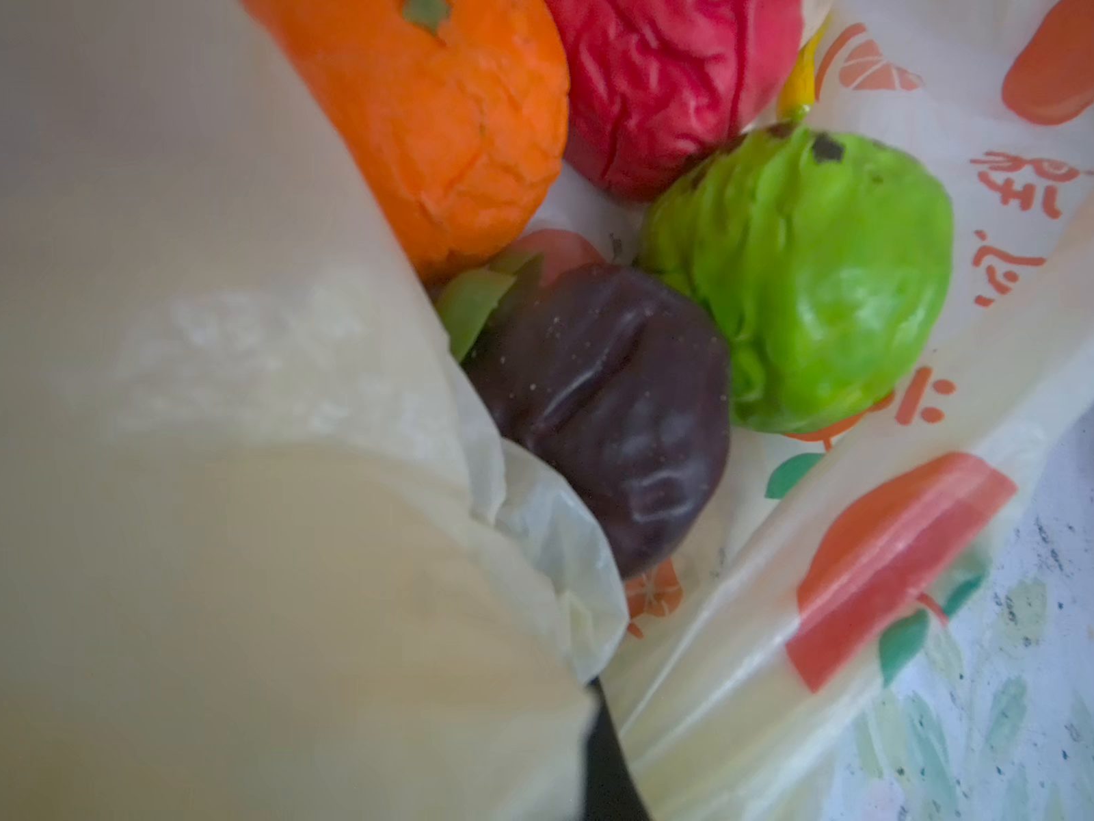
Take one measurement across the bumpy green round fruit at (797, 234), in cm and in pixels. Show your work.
Real span ≈ 6.4 cm
Endpoints: (739, 137), (890, 389)
Span in pixels = √((890 - 739)² + (389 - 137)²) = 294 px
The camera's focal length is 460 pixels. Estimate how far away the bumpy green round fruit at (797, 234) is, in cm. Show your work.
Depth = focal length × real span / span in pixels = 460 × 6.4 / 294 = 10.0 cm
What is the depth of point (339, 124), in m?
0.075
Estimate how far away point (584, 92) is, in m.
0.111
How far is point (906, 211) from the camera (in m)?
0.096
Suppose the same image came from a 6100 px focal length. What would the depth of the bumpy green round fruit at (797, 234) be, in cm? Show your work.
Depth = focal length × real span / span in pixels = 6100 × 6.4 / 294 = 132.8 cm
